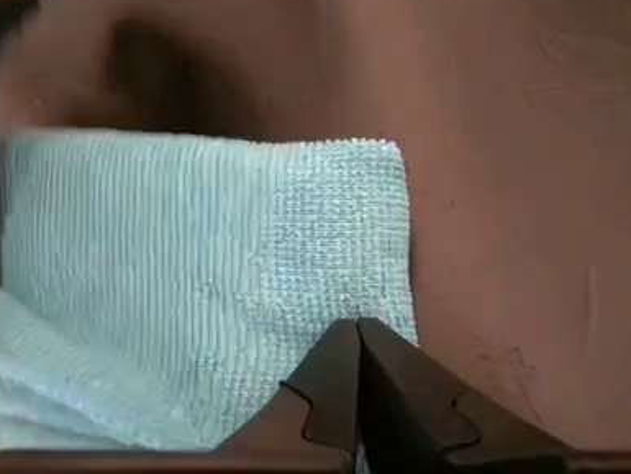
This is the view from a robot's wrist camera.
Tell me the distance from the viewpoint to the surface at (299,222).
The depth is 13.3 centimetres.
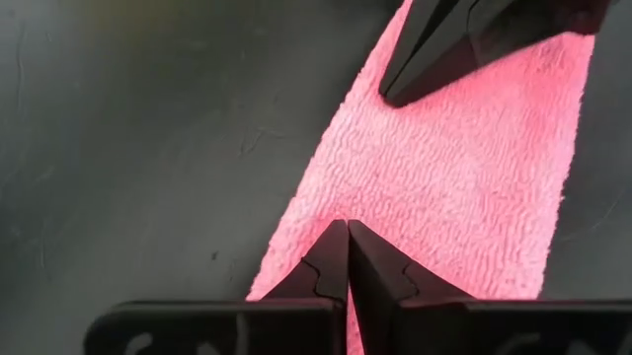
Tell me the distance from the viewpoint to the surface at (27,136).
The depth is 12.4 centimetres.
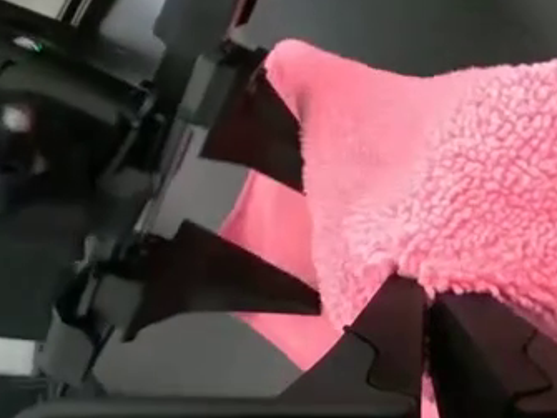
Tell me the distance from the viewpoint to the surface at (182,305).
The depth is 22.2 centimetres.
